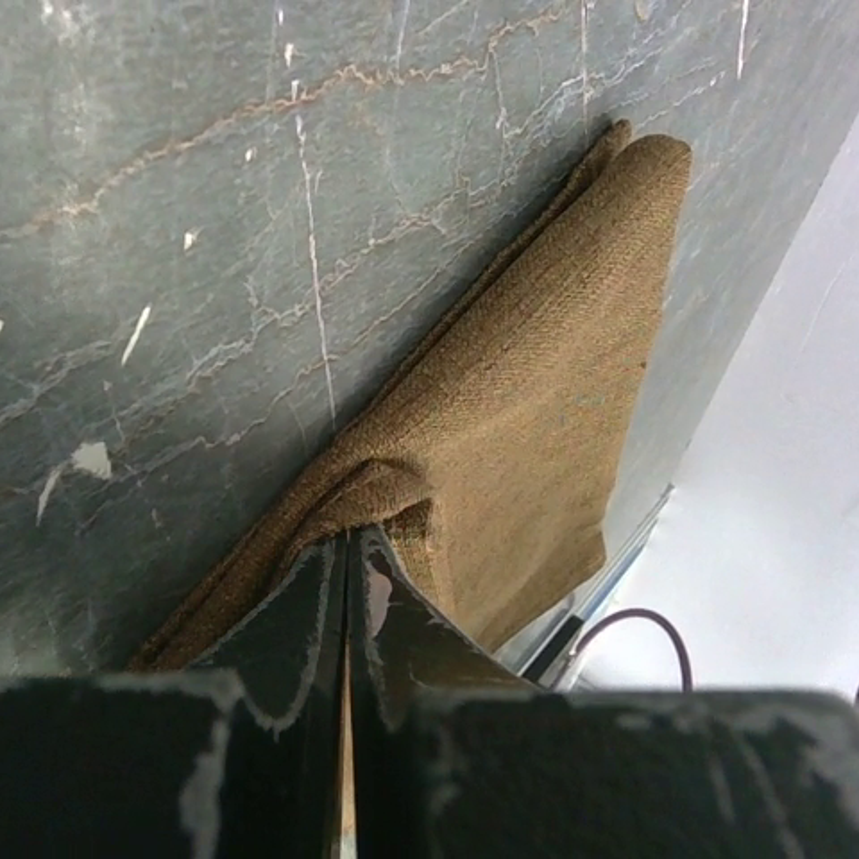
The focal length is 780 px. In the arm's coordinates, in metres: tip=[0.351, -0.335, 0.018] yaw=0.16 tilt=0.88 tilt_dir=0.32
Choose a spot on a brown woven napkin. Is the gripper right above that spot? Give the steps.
Brown woven napkin: pixel (473, 460)
Where the gripper would land: (311, 506)
Error right in the picture ≈ 0.043 m
Error up in the picture ≈ -0.014 m (as if seen from straight overhead; perspective puts the point's pixel above the landing spot)
Picture right, in the arm's axes = (cos(yaw), sin(yaw)) = (cos(0.16), sin(0.16)) = (0.987, 0.159)
Picture up, in the arm's axes = (-sin(yaw), cos(yaw)) = (-0.159, 0.987)
Move = error right × picture right + error up × picture up = 0.043 × (0.987, 0.159) + (-0.014) × (-0.159, 0.987) = (0.045, -0.007) m
Goal = tip + move = (0.351, -0.335) + (0.045, -0.007) = (0.396, -0.342) m
Length of the move = √(0.045² + (-0.007)²) = 0.046 m
Lined up (within 0.02 m)? 0.046 ≥ 0.02, so no
